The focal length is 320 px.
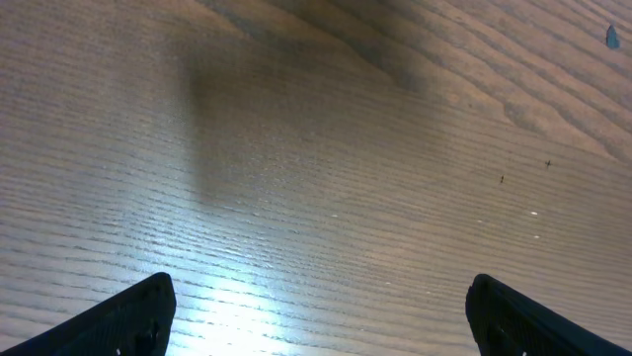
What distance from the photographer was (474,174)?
0.688 feet

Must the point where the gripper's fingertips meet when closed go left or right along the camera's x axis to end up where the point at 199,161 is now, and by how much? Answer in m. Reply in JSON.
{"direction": "left", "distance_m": 0.062}

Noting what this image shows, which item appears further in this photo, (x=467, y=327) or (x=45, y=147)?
(x=467, y=327)

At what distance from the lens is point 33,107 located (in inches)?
5.96

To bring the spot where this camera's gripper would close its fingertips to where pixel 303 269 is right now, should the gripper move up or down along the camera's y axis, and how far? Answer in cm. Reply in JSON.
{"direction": "down", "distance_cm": 2.1}

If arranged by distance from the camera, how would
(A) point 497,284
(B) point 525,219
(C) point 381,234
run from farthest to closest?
(B) point 525,219 → (C) point 381,234 → (A) point 497,284

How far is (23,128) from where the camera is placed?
0.151 meters

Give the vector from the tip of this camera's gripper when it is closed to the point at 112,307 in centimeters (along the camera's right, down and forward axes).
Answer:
(-4.5, -0.5, -2.4)

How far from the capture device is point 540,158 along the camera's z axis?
0.721 ft

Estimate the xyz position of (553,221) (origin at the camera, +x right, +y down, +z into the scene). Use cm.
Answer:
(17.0, 3.1, 22.9)

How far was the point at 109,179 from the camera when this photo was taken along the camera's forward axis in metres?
0.163

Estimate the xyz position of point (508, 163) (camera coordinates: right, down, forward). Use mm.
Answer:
(127, -10, 214)

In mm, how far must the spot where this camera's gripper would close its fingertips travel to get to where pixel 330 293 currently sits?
109

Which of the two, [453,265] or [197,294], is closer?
[197,294]

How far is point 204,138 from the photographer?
0.170 metres

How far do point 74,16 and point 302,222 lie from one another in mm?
152

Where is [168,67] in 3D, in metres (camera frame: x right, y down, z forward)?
(-0.076, -0.056, 0.162)

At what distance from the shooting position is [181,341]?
18.1 cm

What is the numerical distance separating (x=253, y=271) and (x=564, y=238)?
224 millimetres

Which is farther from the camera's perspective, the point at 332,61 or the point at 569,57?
the point at 569,57

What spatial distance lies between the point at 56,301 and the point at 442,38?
25.9 cm

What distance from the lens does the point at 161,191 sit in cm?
16.9

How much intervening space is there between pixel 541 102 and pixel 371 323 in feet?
0.610

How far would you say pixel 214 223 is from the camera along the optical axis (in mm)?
177

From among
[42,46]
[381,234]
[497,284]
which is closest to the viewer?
[497,284]

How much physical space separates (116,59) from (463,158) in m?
0.205

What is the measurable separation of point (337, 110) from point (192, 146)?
3.23 inches
